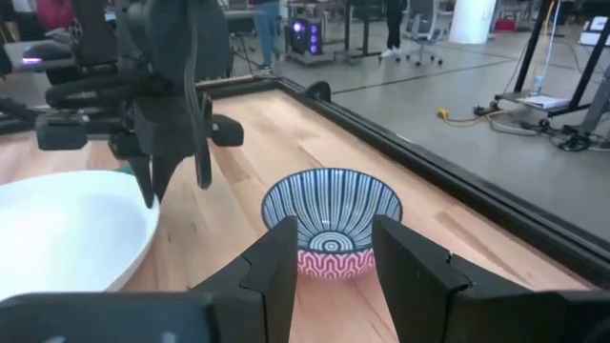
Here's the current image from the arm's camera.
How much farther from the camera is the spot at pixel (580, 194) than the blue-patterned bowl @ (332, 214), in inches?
60.7 inches.
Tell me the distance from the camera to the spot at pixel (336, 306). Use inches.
9.4 inches.
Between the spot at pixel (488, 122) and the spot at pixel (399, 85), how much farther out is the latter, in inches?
41.6 inches.
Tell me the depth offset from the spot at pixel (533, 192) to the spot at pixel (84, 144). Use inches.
-63.9 inches.
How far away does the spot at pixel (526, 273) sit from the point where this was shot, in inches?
10.2 inches.
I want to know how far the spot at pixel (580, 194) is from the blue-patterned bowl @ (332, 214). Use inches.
88.6 inches.
